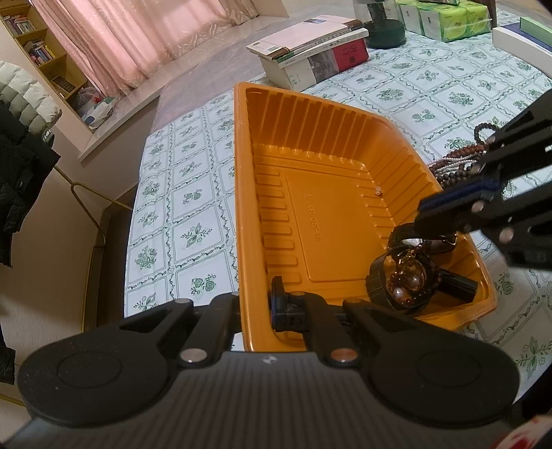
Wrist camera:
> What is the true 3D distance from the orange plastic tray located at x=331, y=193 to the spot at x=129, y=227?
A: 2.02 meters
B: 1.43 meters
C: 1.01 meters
B
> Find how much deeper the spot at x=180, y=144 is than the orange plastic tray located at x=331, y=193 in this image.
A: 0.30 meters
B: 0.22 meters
A
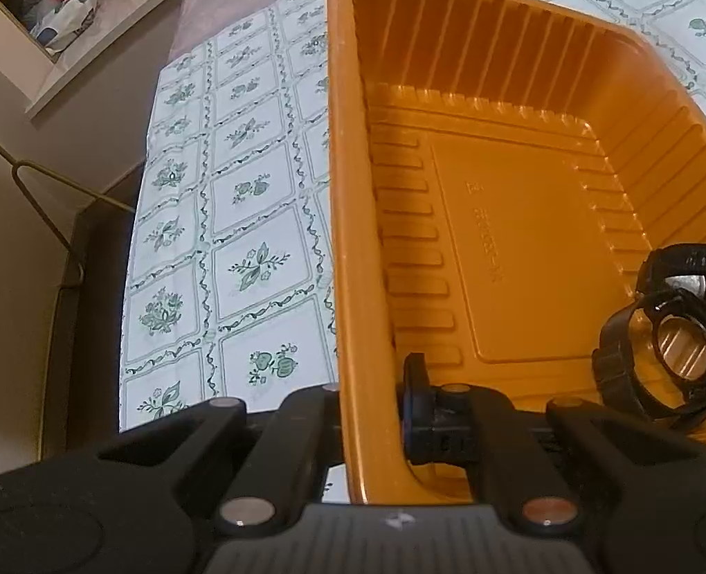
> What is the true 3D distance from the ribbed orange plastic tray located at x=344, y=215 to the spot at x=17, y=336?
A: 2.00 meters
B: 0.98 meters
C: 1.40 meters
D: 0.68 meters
C
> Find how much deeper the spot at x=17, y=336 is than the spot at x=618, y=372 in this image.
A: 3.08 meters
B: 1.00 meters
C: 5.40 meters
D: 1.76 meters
B
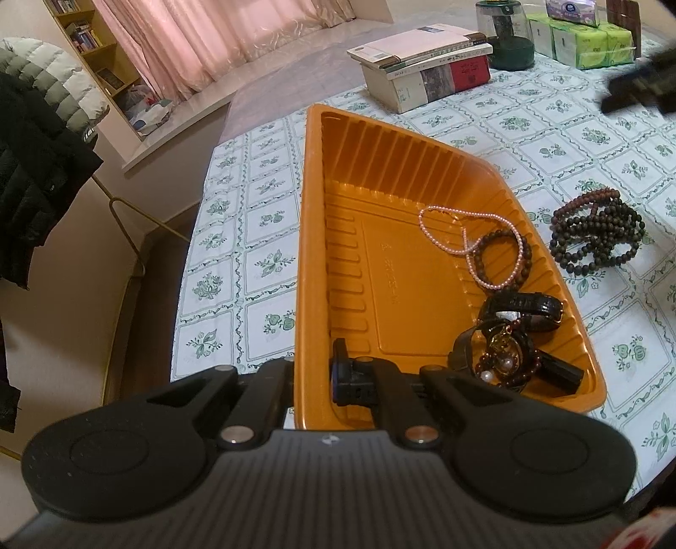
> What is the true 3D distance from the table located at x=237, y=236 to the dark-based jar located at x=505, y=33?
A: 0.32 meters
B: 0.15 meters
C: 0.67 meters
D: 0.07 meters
C
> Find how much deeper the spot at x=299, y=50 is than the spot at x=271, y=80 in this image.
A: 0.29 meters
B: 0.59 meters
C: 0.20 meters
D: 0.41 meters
A
